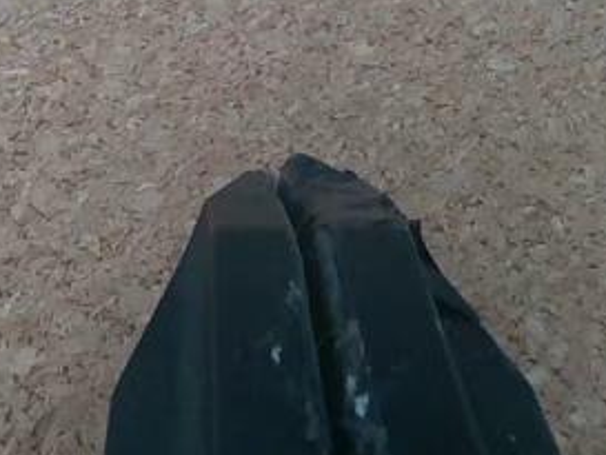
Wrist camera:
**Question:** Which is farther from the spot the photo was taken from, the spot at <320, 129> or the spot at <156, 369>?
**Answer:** spot at <320, 129>

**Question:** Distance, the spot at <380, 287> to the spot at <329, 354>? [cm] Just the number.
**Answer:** 0.8

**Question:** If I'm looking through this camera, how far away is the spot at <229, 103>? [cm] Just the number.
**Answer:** 11.9

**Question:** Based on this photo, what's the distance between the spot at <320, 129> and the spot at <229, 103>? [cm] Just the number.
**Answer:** 1.3

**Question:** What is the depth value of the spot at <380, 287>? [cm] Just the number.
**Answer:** 7.3

